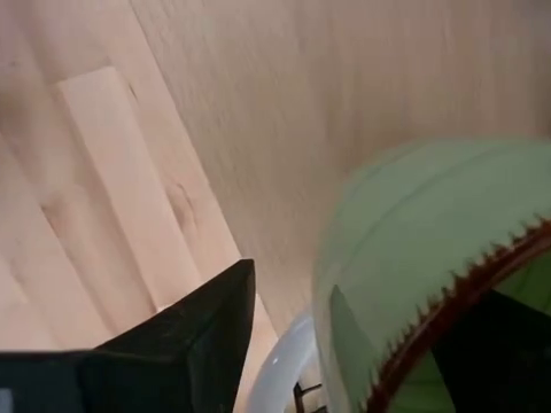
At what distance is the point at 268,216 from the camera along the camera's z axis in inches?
5.86

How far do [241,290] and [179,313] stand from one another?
1.9cm

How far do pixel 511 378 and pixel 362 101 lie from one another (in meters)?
0.102

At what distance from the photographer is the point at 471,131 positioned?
14.3 cm

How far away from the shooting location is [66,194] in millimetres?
288

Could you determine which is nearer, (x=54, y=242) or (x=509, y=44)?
(x=509, y=44)

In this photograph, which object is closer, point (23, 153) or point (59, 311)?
point (23, 153)

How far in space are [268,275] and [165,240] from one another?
0.168m

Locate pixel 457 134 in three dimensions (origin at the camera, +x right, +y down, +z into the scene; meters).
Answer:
(0.072, -0.029, 0.143)

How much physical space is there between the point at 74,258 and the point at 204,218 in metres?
0.107

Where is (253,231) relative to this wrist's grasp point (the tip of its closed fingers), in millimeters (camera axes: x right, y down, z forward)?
(-28, -9, 43)

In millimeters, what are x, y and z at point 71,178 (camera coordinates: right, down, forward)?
(-149, -21, 285)

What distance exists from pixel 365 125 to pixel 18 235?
0.282 m

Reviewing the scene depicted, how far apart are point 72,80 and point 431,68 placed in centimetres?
23.7

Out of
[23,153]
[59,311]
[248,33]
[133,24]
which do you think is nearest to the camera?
[248,33]

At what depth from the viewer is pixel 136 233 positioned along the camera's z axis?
300mm

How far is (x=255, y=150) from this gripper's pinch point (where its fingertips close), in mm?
58

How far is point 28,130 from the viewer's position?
0.273 metres

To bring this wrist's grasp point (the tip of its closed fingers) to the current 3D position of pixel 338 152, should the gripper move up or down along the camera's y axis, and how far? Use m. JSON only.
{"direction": "up", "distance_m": 0.040}

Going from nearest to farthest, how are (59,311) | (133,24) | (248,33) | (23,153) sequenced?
(248,33), (133,24), (23,153), (59,311)

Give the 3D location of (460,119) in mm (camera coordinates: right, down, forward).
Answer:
(73, -34, 141)

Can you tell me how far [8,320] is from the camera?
12.46 inches

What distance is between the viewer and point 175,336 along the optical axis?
63 millimetres

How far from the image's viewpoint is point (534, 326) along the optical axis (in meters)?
0.062

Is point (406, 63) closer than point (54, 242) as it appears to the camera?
Yes

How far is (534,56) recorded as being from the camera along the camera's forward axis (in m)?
0.136

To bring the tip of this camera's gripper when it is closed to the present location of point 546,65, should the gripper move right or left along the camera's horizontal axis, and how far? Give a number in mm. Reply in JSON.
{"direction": "right", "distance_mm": 87}
